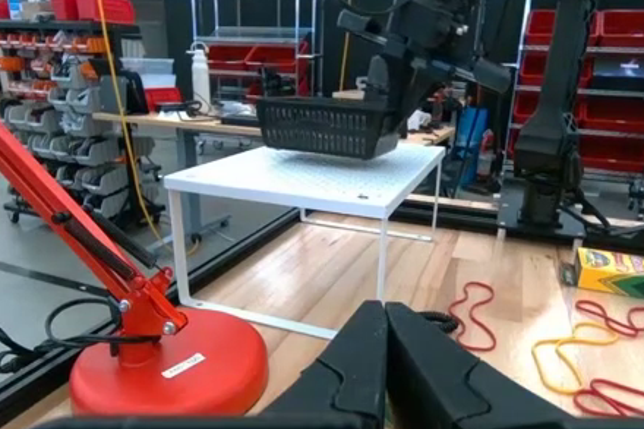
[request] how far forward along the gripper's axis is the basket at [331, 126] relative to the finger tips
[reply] It's 40.3 cm.
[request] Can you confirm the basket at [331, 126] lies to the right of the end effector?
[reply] no
